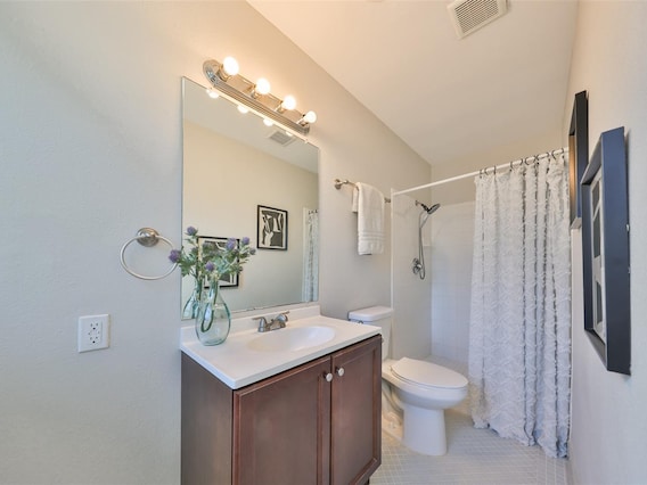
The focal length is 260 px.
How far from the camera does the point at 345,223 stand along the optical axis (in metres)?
1.90

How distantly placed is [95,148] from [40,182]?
189mm

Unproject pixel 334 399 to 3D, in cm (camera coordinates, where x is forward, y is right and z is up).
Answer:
(109, 5, -65)

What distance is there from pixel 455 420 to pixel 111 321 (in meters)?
2.24

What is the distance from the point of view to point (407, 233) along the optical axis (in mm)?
2633

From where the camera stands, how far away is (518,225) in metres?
1.74

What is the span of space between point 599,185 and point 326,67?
1.65m

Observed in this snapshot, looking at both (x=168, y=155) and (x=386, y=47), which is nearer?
(x=168, y=155)

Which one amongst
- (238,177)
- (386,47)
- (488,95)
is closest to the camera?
(238,177)

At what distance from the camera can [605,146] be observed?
585mm

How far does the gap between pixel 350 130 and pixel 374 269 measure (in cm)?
110

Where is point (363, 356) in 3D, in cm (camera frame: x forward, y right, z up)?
(125, 19, -54)

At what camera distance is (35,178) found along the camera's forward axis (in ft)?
2.67

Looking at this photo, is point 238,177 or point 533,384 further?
point 533,384

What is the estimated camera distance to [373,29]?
148cm

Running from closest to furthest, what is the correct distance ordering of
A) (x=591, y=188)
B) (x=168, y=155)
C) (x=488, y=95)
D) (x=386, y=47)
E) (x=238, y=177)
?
1. (x=591, y=188)
2. (x=168, y=155)
3. (x=238, y=177)
4. (x=386, y=47)
5. (x=488, y=95)

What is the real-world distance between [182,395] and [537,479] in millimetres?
1867

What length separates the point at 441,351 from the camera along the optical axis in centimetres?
301

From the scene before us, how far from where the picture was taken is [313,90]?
171cm

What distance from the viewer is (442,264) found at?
3047 millimetres

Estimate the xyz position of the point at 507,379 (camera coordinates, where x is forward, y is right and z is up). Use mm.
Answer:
(1735, 1229, -914)

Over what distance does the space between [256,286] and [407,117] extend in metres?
1.90
